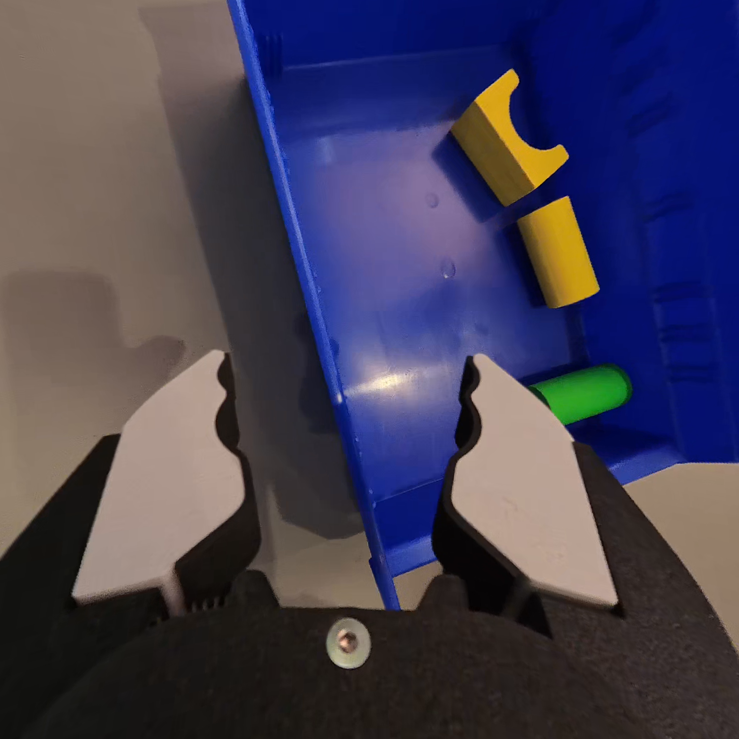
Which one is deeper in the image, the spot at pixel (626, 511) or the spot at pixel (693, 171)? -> the spot at pixel (693, 171)
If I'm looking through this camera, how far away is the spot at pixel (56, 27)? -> 0.188m
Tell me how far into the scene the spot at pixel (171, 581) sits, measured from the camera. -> 0.058m
